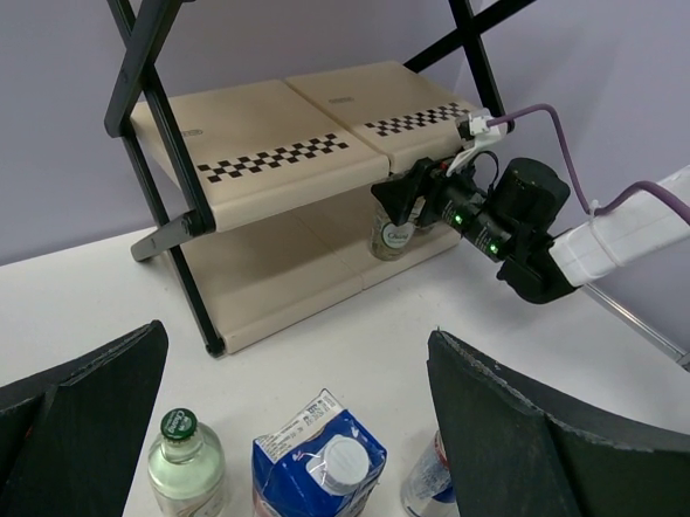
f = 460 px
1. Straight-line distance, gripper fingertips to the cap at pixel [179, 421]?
About 0.237 m from the cap at pixel [179, 421].
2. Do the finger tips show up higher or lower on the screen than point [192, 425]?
The finger tips are higher in the photo.
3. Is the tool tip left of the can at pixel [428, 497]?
yes
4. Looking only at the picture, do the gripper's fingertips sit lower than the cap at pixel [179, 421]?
No.
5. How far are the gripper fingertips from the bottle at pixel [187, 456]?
My estimate: 0.258 m.
